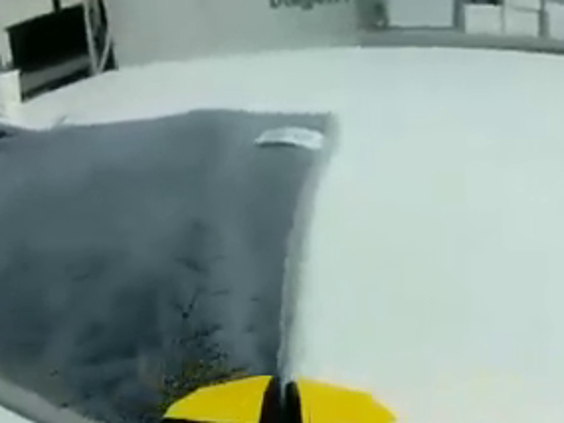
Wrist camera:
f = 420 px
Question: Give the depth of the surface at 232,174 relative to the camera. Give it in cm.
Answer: 26.7

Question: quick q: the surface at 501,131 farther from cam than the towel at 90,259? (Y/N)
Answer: Y

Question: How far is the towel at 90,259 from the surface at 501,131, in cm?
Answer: 34.3

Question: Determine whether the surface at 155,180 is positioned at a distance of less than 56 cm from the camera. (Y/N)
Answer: Y

